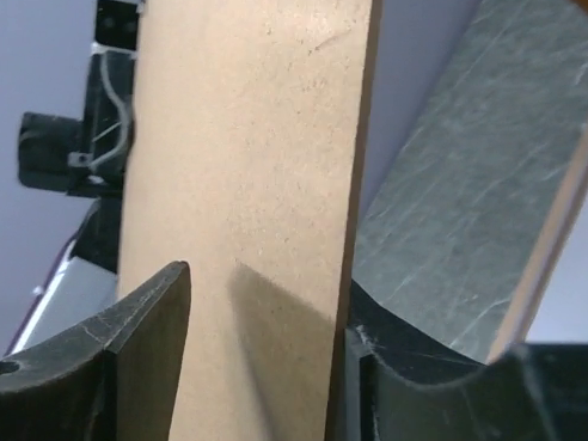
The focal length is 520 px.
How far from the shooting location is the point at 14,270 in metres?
0.767

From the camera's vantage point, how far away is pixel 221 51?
18.5 cm

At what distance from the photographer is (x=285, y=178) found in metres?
0.127

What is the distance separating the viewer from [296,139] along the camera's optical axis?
12.3 cm

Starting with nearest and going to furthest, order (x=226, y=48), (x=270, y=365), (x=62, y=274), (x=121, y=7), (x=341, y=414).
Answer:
(x=341, y=414), (x=270, y=365), (x=226, y=48), (x=121, y=7), (x=62, y=274)

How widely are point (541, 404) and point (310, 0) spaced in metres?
0.108

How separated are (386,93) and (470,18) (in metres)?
0.184

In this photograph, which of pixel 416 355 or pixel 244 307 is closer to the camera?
pixel 416 355

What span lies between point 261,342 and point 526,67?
67.8cm

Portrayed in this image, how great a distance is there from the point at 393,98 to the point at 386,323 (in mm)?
817

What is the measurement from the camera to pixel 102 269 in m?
0.490

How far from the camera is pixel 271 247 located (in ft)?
0.428

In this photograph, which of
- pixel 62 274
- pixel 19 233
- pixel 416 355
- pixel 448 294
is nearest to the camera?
pixel 416 355

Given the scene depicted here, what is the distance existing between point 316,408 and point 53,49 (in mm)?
746

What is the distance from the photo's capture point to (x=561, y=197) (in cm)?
54.5

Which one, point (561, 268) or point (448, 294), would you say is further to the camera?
point (448, 294)

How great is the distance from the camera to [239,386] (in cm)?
14.2

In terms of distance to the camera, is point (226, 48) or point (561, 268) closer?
point (226, 48)

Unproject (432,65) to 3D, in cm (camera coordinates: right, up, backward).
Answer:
(23.1, 26.1, -87.1)

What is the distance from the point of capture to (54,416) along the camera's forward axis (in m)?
0.062

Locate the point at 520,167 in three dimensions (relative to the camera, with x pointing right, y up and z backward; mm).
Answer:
(271, 63, -629)

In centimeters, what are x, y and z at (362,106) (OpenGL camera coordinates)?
(1.3, 2.2, -10.1)

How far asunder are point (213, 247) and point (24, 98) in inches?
26.48
